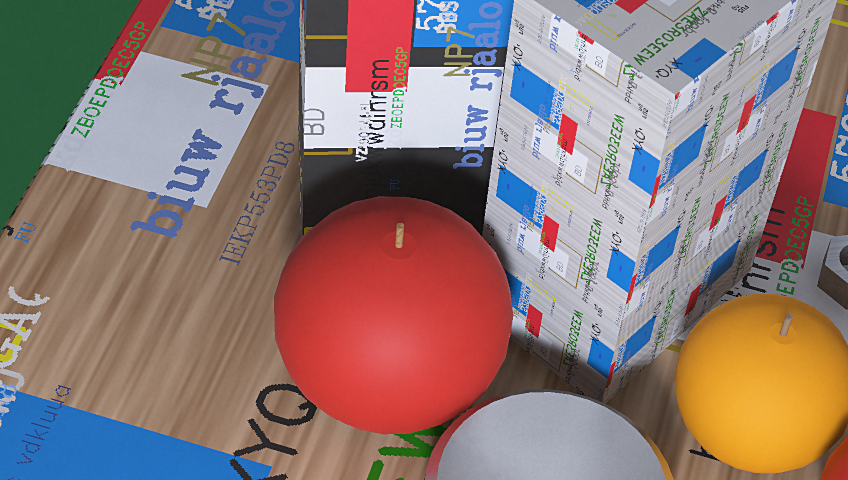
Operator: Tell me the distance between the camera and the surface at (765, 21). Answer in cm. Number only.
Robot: 57.0
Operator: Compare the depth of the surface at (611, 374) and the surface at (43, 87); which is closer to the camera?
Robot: surface at (611, 374)
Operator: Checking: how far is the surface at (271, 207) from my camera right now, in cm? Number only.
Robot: 72.5
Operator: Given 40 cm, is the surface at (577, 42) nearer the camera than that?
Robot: no
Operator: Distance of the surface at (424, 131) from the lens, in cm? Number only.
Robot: 66.0
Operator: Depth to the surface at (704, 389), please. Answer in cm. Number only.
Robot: 63.0
